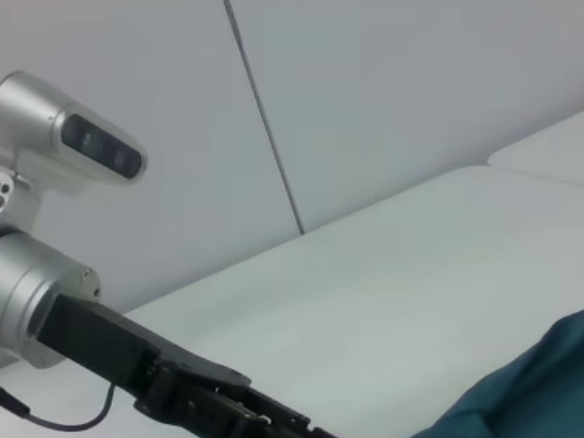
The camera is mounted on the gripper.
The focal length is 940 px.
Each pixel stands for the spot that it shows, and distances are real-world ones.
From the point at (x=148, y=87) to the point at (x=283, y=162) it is 13.9 cm.
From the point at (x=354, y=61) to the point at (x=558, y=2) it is 20.8 cm.
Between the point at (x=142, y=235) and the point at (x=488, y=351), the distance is 38.6 cm.
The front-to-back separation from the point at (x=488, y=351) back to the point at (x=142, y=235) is 29.1 cm.
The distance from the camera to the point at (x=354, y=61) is 85.6 cm.
